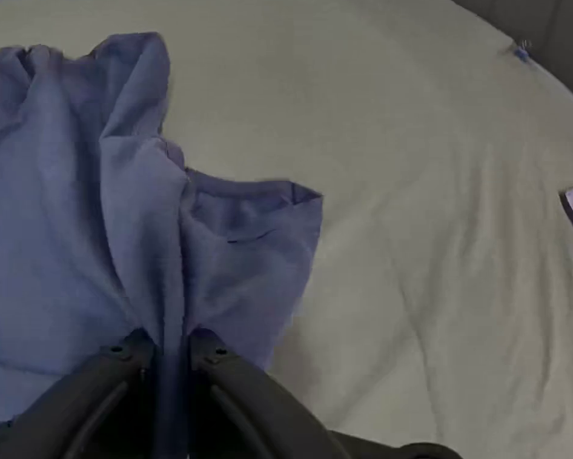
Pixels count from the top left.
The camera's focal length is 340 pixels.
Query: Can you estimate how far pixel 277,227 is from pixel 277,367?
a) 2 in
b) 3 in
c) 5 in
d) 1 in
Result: b) 3 in
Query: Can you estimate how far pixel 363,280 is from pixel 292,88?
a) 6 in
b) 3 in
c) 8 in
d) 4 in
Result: c) 8 in
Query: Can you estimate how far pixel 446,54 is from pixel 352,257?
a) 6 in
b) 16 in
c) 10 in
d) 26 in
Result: b) 16 in
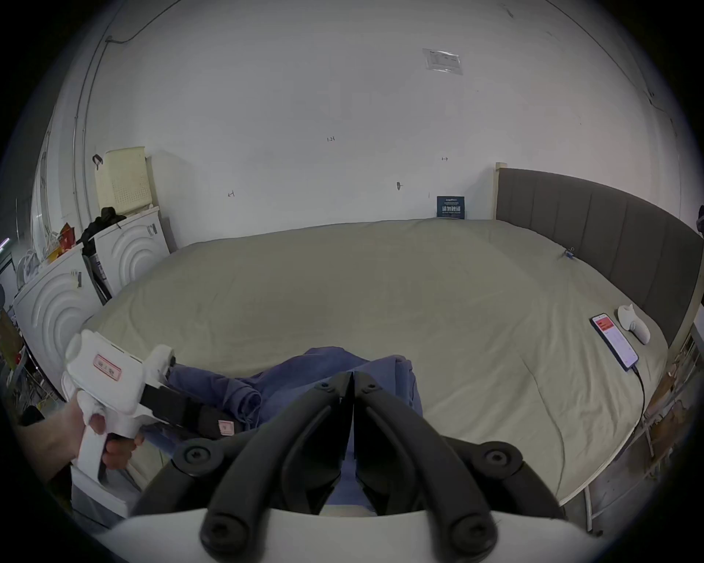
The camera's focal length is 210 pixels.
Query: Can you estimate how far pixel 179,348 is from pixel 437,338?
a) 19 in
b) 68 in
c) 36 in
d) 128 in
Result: a) 19 in
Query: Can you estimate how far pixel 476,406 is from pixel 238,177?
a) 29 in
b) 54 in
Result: b) 54 in
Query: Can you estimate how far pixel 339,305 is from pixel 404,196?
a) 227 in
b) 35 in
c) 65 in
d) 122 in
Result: b) 35 in
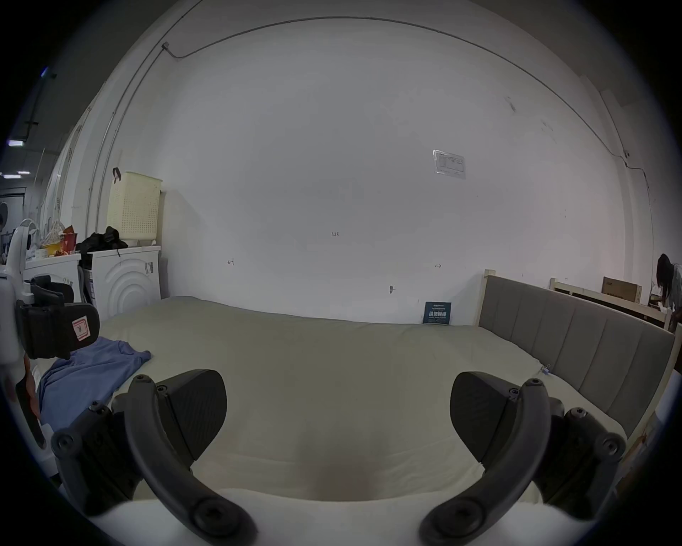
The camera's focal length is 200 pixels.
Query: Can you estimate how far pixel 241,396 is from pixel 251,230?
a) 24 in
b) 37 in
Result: b) 37 in
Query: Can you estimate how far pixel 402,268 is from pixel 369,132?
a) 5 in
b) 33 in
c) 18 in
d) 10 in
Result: b) 33 in
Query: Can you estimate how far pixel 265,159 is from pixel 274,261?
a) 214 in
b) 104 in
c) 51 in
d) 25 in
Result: d) 25 in
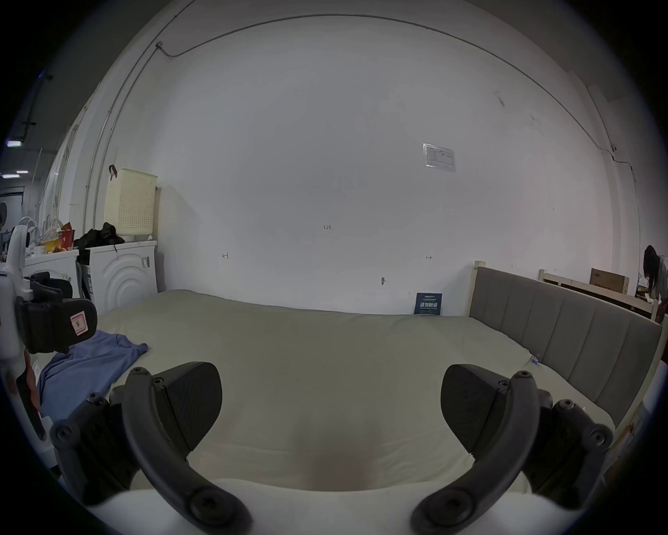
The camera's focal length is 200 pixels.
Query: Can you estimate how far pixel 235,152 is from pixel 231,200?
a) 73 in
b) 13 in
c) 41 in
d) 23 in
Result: b) 13 in
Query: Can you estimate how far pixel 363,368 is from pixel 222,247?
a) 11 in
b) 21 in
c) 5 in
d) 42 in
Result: d) 42 in
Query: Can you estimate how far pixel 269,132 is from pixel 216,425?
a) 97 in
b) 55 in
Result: b) 55 in
